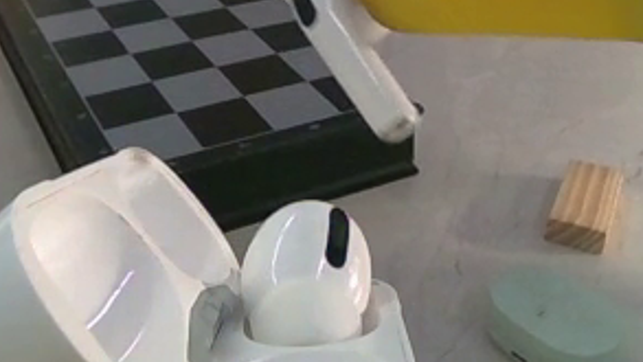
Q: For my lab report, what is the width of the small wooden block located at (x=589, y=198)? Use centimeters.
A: 3.0 centimeters
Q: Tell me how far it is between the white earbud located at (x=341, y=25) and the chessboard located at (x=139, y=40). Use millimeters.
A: 450 millimeters
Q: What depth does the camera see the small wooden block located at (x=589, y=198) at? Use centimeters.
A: 44.3 centimeters
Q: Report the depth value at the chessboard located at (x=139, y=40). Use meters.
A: 0.542 meters
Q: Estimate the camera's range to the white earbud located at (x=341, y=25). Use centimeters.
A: 10.7 centimeters
